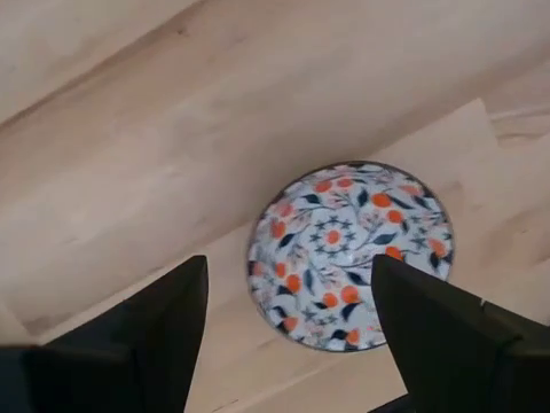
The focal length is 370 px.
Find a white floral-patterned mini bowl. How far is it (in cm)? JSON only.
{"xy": [356, 211], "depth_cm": 25.3}
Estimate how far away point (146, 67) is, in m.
0.234
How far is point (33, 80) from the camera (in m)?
0.233
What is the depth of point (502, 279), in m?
0.285
